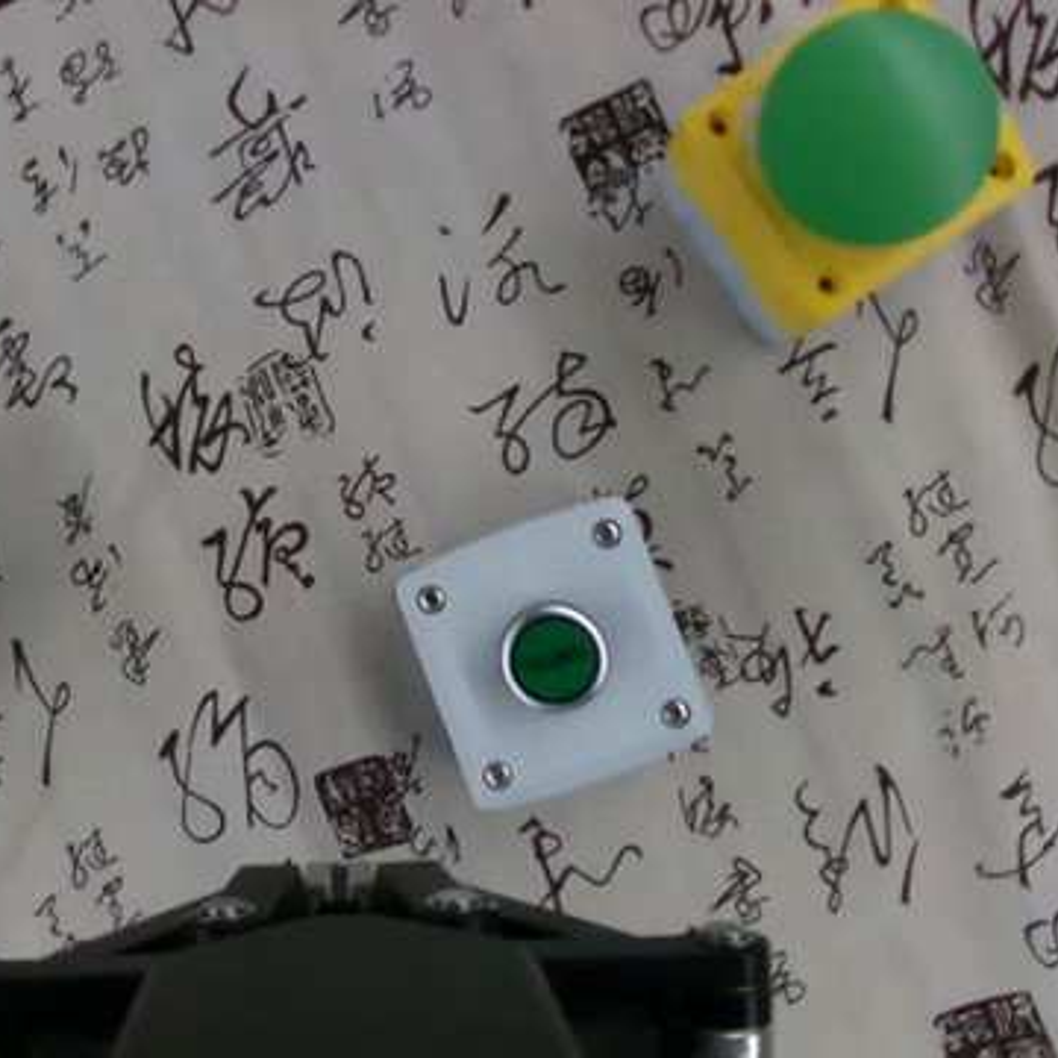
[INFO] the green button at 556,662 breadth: 1.0 in
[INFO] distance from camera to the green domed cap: 13.3 in
